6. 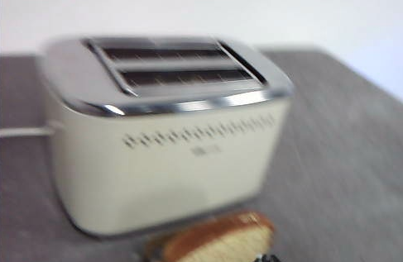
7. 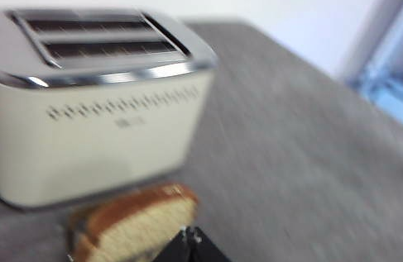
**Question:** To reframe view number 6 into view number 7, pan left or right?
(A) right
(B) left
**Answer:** A

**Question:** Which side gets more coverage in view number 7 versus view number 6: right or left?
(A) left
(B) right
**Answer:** B

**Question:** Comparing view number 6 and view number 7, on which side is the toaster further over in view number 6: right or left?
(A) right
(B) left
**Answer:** A

